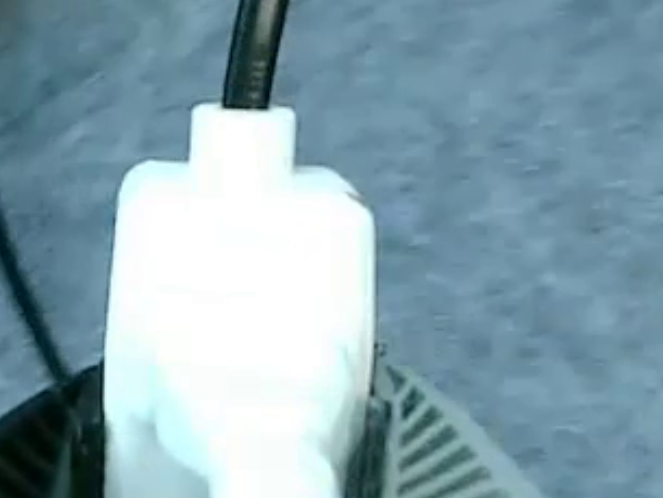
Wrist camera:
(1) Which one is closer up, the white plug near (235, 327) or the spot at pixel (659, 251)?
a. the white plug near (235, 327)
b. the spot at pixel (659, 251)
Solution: a
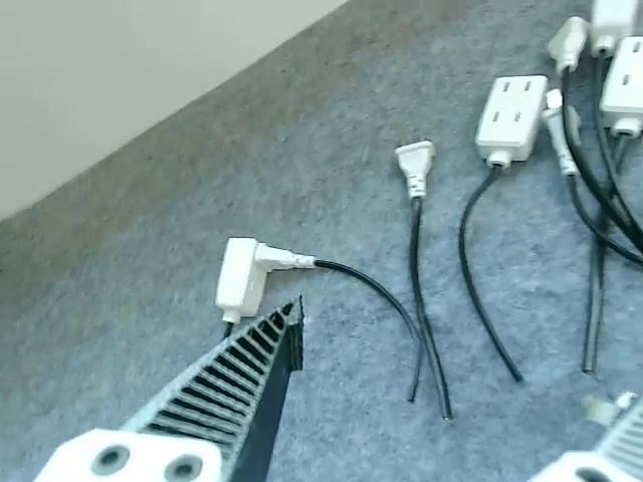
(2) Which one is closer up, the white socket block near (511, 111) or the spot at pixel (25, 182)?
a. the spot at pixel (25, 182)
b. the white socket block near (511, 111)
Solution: b
